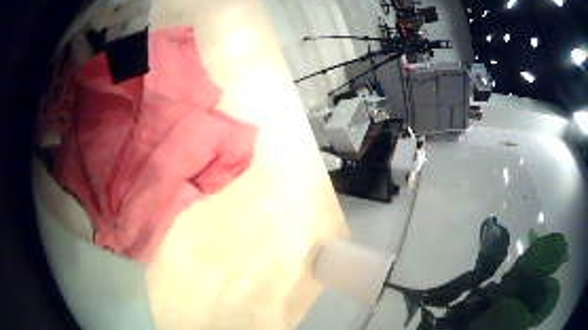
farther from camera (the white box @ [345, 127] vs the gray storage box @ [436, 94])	The gray storage box.
